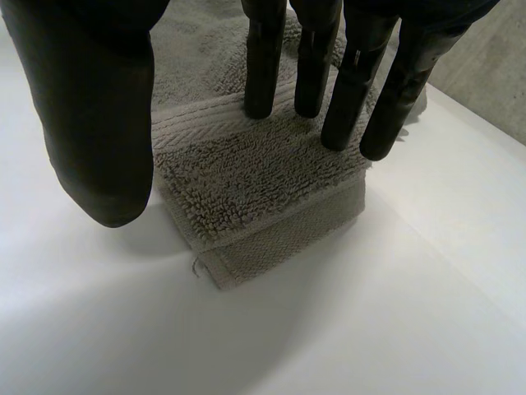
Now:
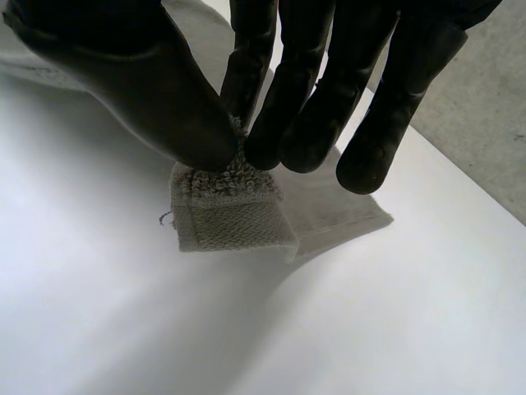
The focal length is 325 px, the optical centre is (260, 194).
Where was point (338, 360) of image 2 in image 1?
out of view
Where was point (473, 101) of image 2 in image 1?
out of view
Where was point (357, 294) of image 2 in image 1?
out of view
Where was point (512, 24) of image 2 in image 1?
out of view
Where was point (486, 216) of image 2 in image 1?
out of view
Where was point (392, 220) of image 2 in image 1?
out of view
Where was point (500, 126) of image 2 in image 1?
out of view
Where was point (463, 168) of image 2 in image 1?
out of view
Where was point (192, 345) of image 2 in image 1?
out of view
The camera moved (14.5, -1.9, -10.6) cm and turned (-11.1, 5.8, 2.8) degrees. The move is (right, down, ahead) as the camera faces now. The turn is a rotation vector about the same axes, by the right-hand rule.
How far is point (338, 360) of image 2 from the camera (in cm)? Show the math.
In image 1: out of view, so can't triangulate
Depth ≈ 27.3 cm
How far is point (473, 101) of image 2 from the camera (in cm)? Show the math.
In image 1: out of view, so can't triangulate
Depth ≈ 59.0 cm
